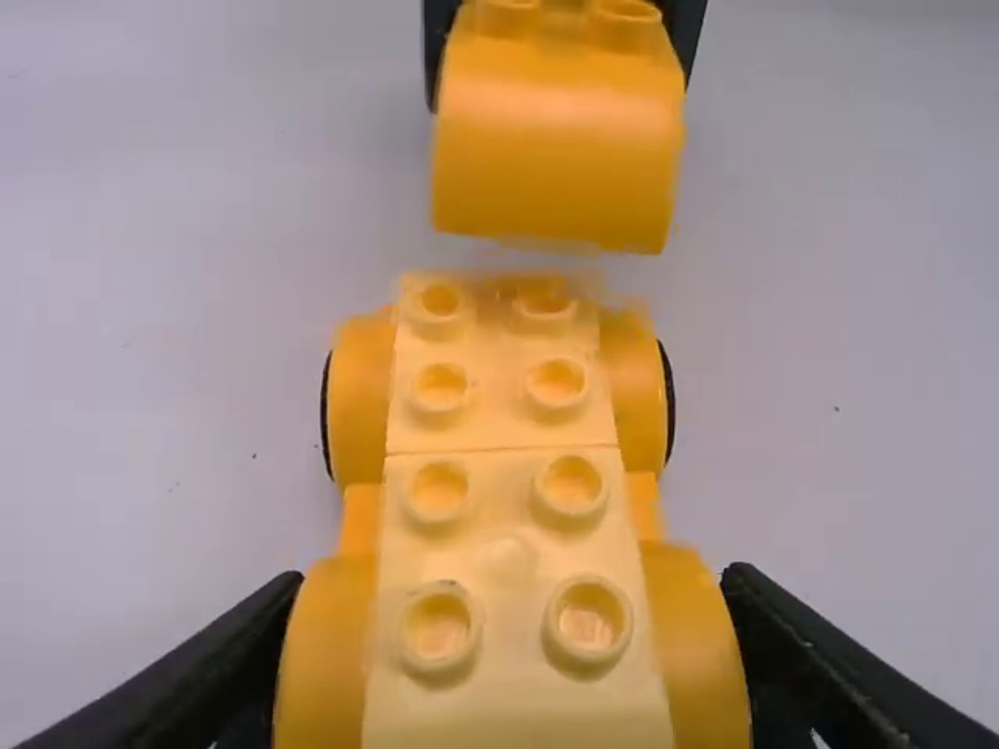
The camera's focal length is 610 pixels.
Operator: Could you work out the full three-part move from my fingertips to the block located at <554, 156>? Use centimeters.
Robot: 0.5 cm right, then 6.4 cm up, then 1.6 cm forward
